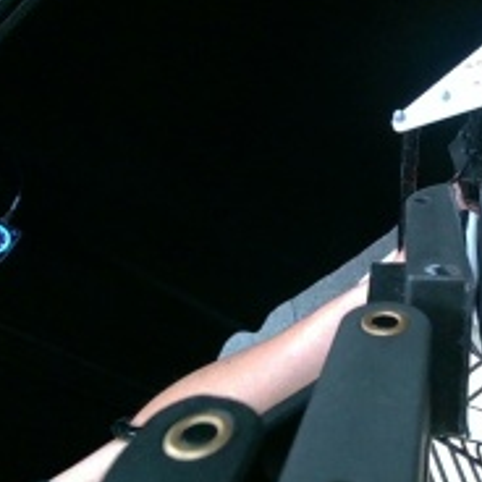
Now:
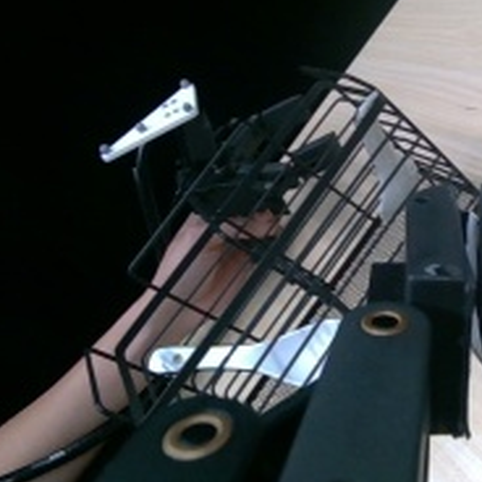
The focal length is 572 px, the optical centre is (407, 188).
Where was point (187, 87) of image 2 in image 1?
out of view
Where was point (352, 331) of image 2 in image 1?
on the gripper
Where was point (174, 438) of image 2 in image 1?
on the gripper
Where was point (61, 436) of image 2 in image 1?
[275, 401]
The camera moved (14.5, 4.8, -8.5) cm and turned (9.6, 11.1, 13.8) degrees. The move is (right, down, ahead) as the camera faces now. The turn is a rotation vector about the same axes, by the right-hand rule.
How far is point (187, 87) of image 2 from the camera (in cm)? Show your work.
In image 1: out of view, so can't triangulate
Estimated depth ≈ 45.0 cm
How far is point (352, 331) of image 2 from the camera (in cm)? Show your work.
In image 1: it moves with the camera, so can't triangulate
Estimated depth ≈ 6.8 cm
